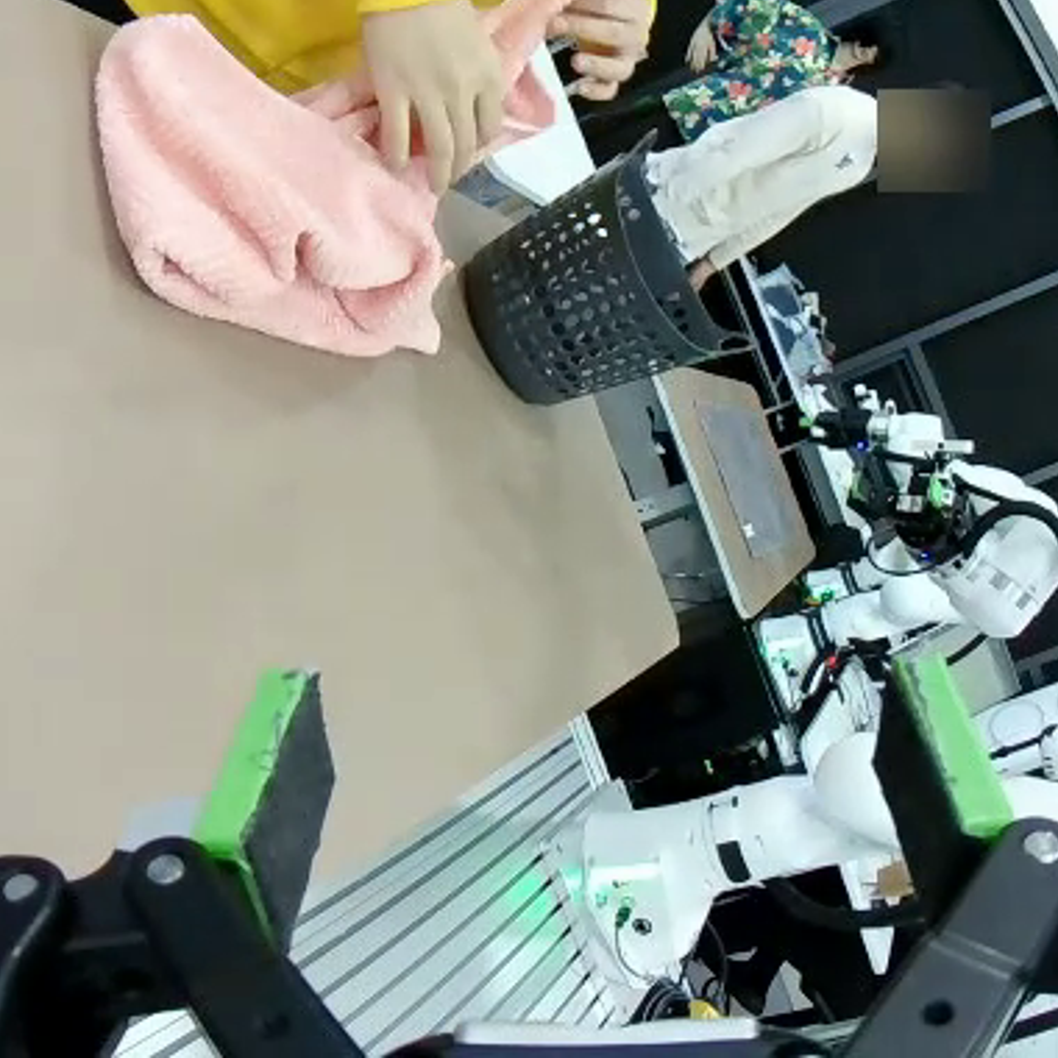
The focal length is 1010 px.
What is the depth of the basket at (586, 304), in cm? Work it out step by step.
Actual size ≈ 20.5 cm
Edges: (544, 208), (634, 380)
Apparent size = √((634 - 544)² + (380 - 208)²) = 194 px
Depth = focal length · actual size / apparent size = 1010 · 20.5 / 194 = 106.7 cm
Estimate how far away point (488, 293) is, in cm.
103.8
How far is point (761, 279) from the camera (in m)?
4.518
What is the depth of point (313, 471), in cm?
68.2
